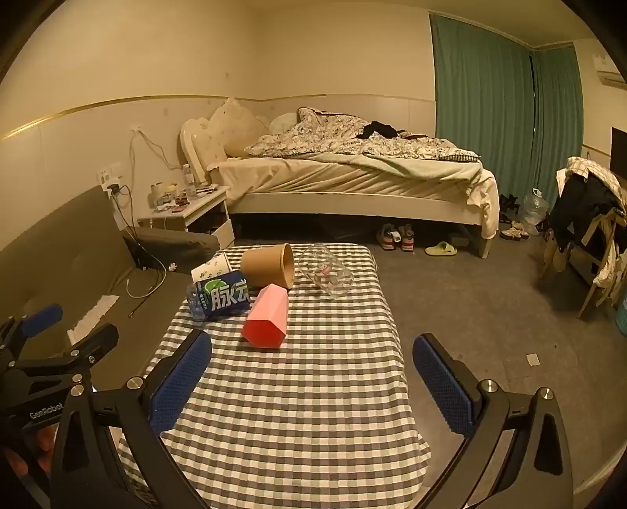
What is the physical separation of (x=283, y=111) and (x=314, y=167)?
170.5 centimetres

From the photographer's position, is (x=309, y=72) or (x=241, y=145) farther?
(x=309, y=72)

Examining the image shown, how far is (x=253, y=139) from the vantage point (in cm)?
171.7

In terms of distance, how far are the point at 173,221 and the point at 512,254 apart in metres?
2.335

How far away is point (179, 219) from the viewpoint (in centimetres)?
104.9

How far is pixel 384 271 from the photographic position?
1.372m

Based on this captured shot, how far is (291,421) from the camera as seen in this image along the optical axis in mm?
252

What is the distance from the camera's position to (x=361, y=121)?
67.85 inches

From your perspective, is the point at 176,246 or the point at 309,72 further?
the point at 309,72

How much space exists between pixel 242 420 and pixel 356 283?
32.8 cm

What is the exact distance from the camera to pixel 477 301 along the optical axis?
3.558 feet

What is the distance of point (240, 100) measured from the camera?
78.69 inches

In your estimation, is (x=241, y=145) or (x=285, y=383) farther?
(x=241, y=145)

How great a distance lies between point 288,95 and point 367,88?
924 millimetres

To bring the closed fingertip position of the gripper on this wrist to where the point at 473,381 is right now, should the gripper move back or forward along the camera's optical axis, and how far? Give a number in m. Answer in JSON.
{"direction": "back", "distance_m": 0.062}

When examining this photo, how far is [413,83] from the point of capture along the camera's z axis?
2001mm

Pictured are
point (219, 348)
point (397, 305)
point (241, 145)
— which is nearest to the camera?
point (219, 348)

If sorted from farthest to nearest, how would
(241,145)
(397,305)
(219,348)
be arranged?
(241,145) → (397,305) → (219,348)

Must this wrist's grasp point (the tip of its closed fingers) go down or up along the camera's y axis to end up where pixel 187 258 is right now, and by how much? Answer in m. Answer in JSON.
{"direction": "up", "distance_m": 0.057}

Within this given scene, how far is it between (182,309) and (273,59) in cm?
302.1

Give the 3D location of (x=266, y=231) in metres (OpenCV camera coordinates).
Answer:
(-0.365, -0.249, 1.855)

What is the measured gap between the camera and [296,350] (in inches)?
13.74

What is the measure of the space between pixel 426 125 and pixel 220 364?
299.4cm

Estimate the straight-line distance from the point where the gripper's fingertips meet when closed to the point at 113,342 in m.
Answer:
0.148

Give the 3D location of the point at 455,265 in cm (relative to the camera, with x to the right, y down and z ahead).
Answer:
(91.9, 1.2, 137.1)

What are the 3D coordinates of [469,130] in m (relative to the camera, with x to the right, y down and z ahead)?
(1.916, -1.635, 2.167)

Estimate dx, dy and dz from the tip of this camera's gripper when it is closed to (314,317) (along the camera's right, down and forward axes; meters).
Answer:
(0.001, 0.055, 0.276)
